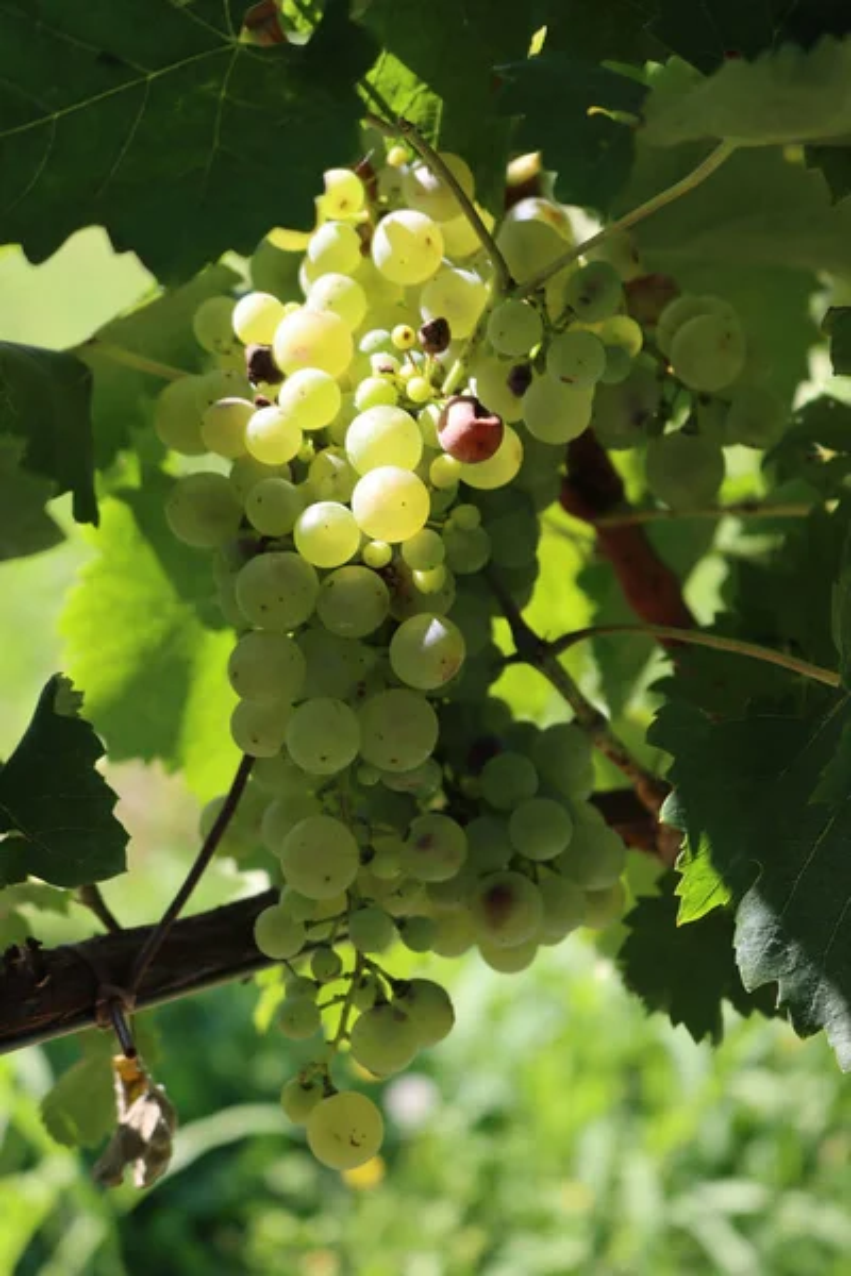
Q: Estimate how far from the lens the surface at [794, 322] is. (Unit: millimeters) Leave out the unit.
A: 547
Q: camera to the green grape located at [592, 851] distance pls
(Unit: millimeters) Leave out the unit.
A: 436
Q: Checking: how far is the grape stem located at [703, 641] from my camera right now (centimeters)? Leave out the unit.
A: 43.8
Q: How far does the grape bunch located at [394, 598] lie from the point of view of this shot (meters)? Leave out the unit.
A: 0.414
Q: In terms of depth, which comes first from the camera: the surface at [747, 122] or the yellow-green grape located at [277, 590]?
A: surface at [747, 122]
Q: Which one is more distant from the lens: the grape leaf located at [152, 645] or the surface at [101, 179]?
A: grape leaf located at [152, 645]
